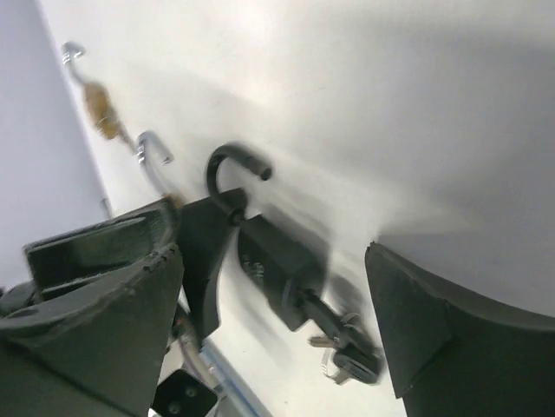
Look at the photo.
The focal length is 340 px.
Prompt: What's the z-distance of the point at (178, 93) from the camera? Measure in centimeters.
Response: around 24.0 centimeters

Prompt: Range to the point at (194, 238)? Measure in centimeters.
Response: around 23.6 centimeters

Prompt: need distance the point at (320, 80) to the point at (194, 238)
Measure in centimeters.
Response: around 14.5 centimeters

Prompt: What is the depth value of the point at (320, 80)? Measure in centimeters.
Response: around 13.6 centimeters

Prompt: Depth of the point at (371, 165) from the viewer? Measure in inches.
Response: around 5.2 inches

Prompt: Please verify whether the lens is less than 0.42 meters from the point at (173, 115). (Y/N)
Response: Y

